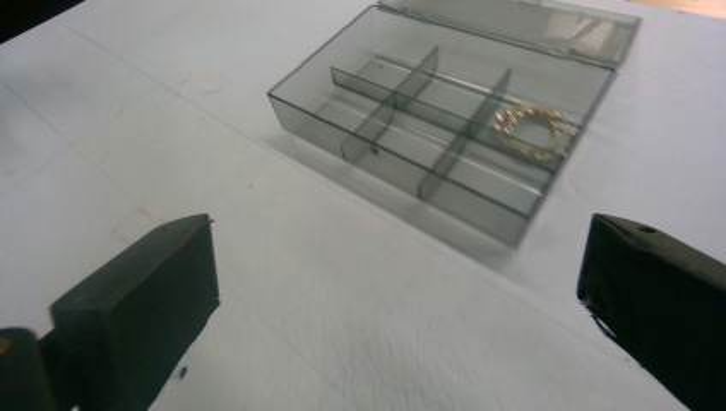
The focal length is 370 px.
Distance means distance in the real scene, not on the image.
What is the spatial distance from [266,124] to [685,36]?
1.114 feet

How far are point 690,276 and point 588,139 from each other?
21.7 cm

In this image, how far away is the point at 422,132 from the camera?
26.8 centimetres

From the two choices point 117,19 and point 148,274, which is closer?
point 148,274

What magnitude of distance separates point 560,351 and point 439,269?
0.234 ft

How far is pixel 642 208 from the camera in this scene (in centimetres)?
21.8

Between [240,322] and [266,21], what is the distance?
0.32m

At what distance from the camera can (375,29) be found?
1.045ft

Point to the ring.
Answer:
(536, 129)

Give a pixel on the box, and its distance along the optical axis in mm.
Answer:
(403,142), 266 mm

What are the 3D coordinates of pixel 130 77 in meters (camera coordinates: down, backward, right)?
(-0.125, -0.363, -0.227)

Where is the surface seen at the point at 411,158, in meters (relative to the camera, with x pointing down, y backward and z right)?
(-0.032, -0.255, 0.034)

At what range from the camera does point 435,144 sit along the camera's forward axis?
261 millimetres

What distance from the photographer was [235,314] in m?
0.21

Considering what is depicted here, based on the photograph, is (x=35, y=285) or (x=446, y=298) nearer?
(x=446, y=298)

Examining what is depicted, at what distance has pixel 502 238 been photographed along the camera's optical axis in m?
0.22

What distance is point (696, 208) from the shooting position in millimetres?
214

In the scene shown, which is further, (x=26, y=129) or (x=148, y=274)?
(x=26, y=129)

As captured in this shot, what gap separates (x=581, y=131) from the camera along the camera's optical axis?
25.1cm
